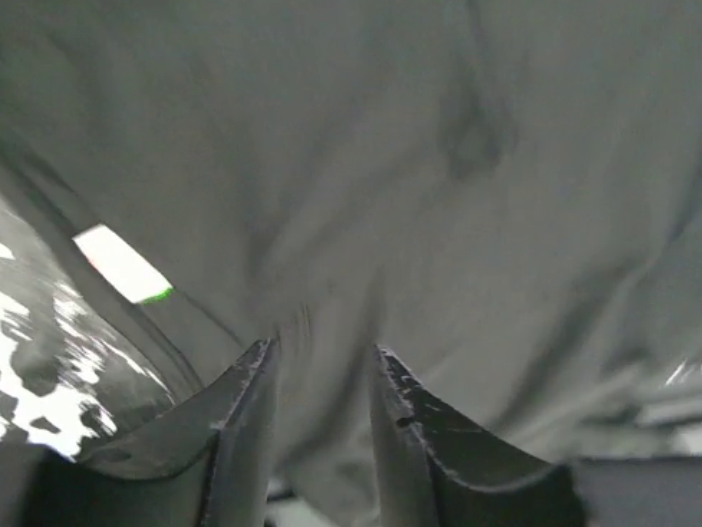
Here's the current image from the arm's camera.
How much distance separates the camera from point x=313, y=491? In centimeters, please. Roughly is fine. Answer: The range from the camera to point x=313, y=491 is 30 cm.
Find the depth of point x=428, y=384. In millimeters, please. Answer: From where the picture was taken, point x=428, y=384 is about 288 mm away.
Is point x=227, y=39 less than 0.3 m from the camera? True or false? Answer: true
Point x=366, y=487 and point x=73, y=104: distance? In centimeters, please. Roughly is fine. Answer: distance from point x=366, y=487 to point x=73, y=104 is roughly 24 cm
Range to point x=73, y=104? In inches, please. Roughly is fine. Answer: In camera coordinates, point x=73, y=104 has a depth of 8 in.
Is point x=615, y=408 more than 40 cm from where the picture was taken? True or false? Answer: false
